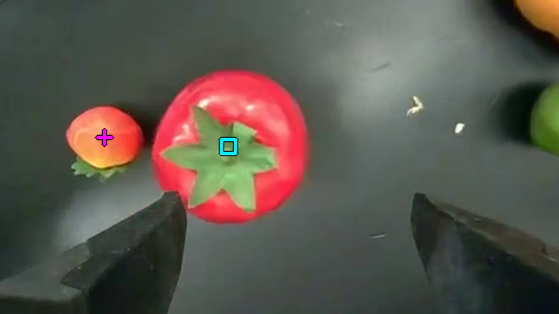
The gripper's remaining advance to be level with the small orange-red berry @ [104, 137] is 2.8 inches.
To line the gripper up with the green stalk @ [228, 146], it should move 1.0 inches left and 0.1 inches up.
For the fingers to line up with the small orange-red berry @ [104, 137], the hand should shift 3.3 inches left.
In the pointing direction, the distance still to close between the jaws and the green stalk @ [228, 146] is 1.8 inches.
